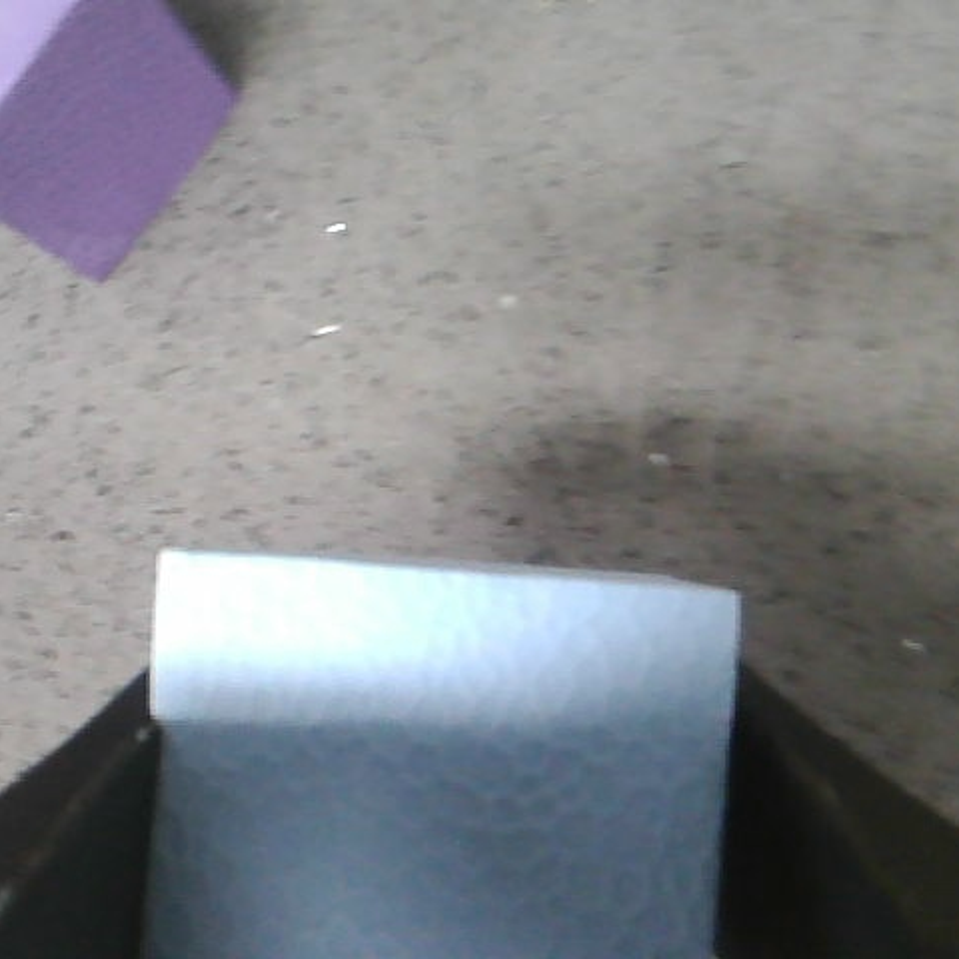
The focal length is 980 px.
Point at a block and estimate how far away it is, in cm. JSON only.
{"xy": [424, 760], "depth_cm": 9.0}
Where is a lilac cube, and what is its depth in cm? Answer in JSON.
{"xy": [64, 114], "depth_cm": 20.7}
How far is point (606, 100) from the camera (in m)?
0.234
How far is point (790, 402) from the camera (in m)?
0.214
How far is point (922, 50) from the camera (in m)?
0.223
